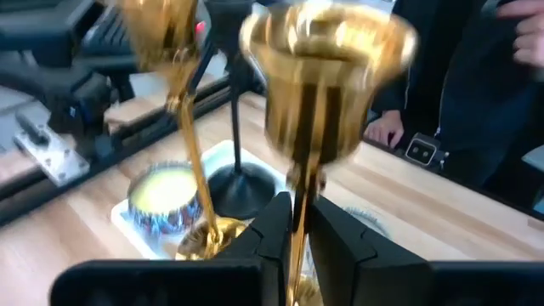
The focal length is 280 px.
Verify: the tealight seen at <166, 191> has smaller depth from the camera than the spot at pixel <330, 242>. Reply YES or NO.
NO
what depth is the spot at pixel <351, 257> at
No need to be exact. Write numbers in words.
sixty-one millimetres
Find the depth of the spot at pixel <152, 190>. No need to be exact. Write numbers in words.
two hundred forty-nine millimetres
